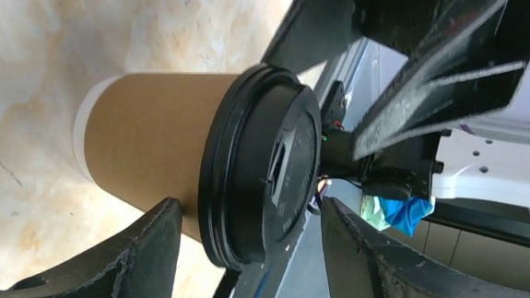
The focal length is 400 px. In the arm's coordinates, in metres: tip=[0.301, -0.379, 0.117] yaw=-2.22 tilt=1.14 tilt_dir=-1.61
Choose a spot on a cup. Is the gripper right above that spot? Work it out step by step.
Cup: pixel (147, 149)
Spot straight below the gripper: (109, 171)
Error right in the picture: about -0.006 m (as if seen from straight overhead; perspective puts the point's pixel right of the landing spot)
Error up in the picture: about 0.017 m
Picture right, in the arm's axes = (cos(yaw), sin(yaw)) = (cos(-2.22), sin(-2.22)) = (-0.605, -0.797)
Picture up, in the arm's axes = (-sin(yaw), cos(yaw)) = (0.797, -0.605)
Move = error right * picture right + error up * picture up = -0.006 * (-0.605, -0.797) + 0.017 * (0.797, -0.605) = (0.017, -0.006) m
New position = tip + move = (0.301, -0.379) + (0.017, -0.006) = (0.318, -0.385) m
Length of the move = sqrt(0.017^2 + (-0.006)^2) = 0.018 m
Lined up (within 0.02 m)? 0.018 < 0.02, so yes
